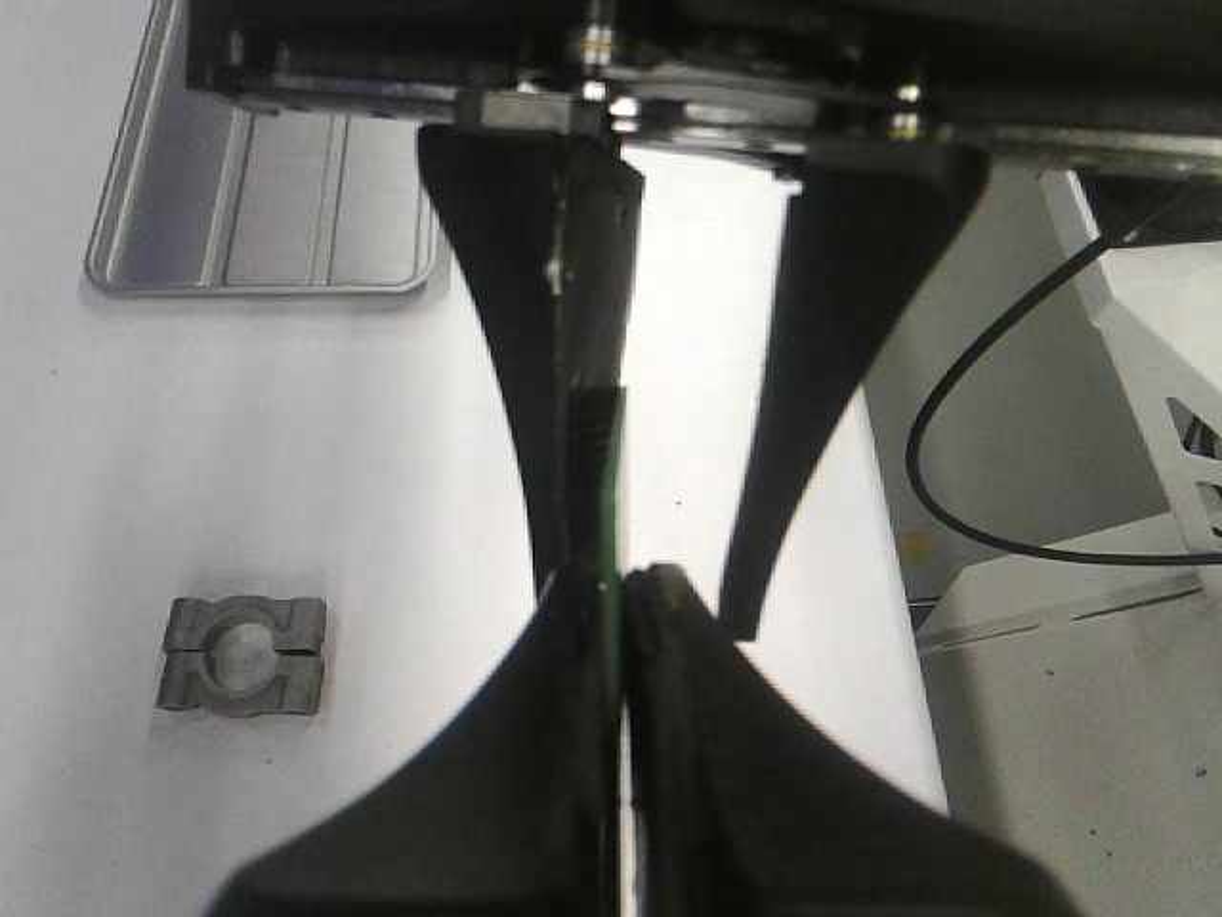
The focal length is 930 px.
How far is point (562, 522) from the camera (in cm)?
13.3
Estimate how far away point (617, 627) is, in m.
0.110
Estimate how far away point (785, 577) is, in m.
0.352
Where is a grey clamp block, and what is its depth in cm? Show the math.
Position in the image: (243, 658)
Opposite edges: (166, 653), (321, 658)
Span in the image = √((321 − 166)² + (658 − 653)²) = 155 px
Actual span ≈ 5.2 cm
Distance = focal length × actual span ÷ span in the image = 930 × 5.2 ÷ 155 = 31.2 cm
